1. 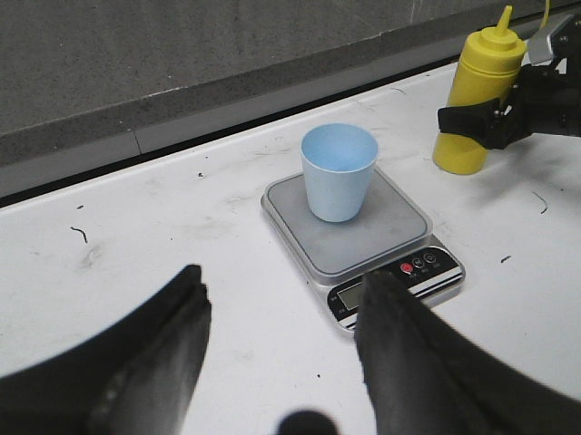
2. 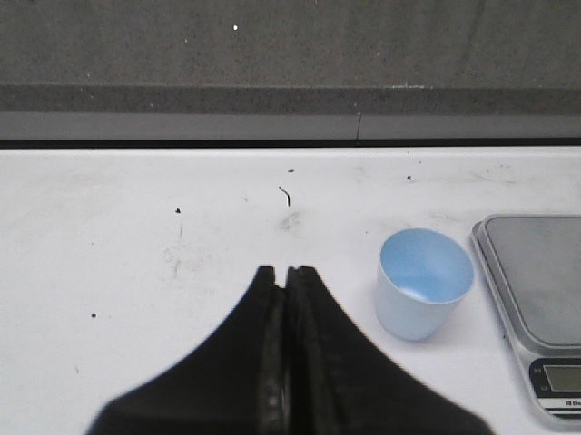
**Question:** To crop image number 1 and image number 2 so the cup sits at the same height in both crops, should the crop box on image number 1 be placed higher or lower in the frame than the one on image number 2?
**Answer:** Higher.

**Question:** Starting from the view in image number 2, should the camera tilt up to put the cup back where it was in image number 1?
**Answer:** No.

